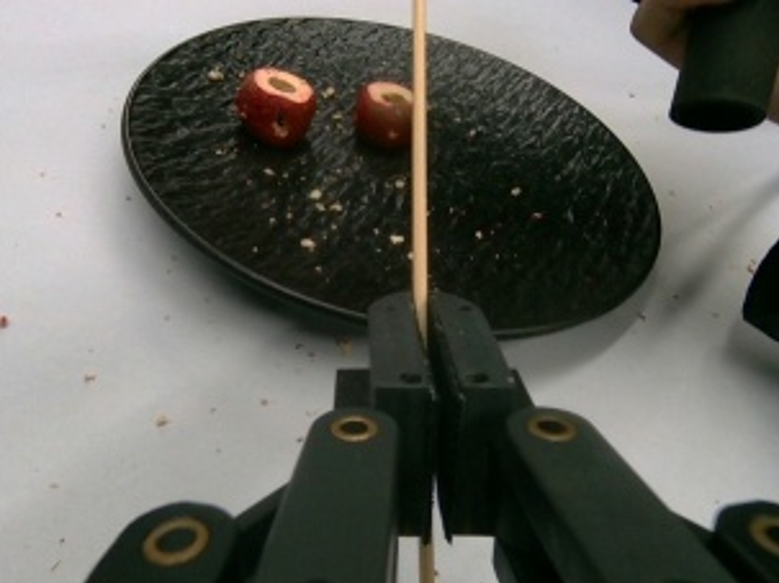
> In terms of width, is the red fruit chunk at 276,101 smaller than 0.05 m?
Yep.
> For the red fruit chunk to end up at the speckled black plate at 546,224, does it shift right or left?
right
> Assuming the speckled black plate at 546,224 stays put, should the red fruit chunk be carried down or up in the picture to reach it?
down
